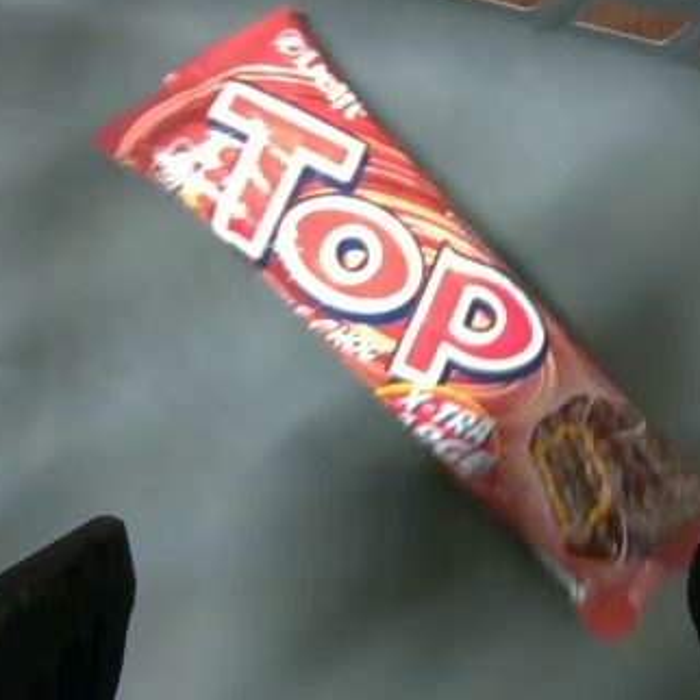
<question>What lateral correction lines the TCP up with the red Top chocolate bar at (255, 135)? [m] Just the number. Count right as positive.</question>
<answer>-0.03</answer>
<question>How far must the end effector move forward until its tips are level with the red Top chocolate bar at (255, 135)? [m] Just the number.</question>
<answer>0.08</answer>
